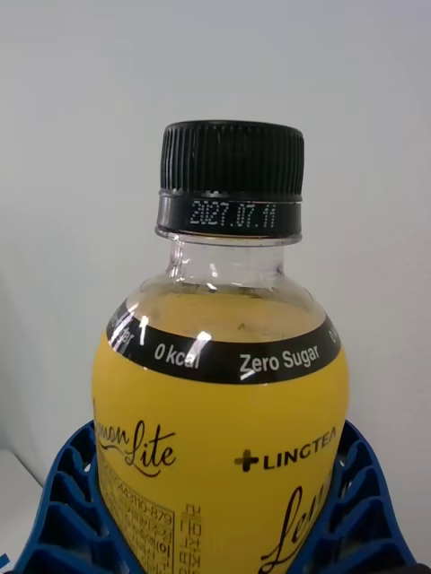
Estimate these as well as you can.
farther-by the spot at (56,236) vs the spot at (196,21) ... 0.167 m.
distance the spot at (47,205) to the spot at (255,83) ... 0.268 m.
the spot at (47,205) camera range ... 0.366 m.
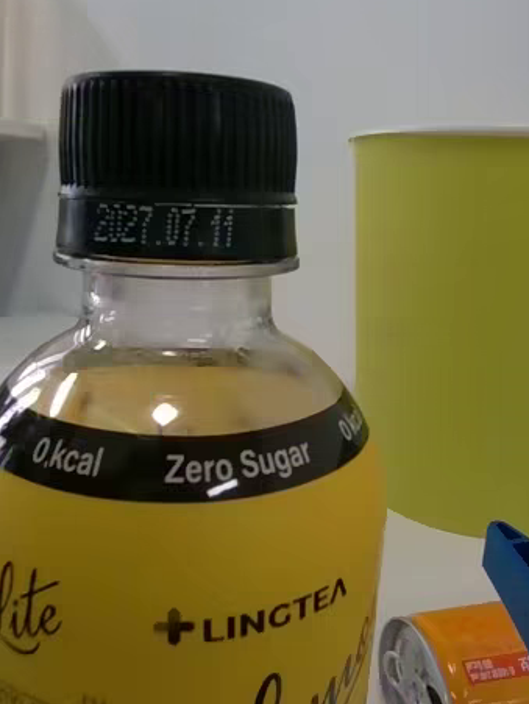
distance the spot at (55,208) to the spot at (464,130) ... 0.713 m.
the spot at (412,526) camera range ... 0.376 m.
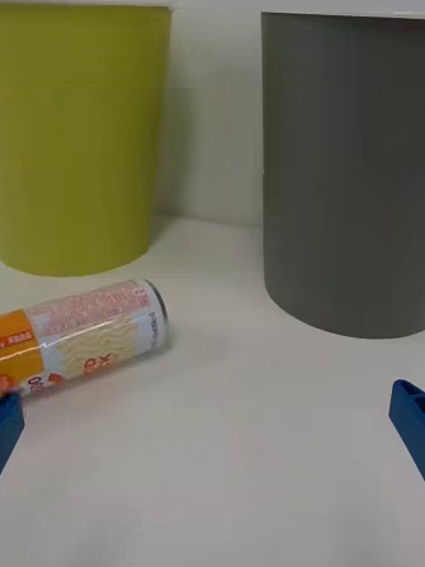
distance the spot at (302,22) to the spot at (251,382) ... 0.233 m.
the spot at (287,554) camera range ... 0.239 m.
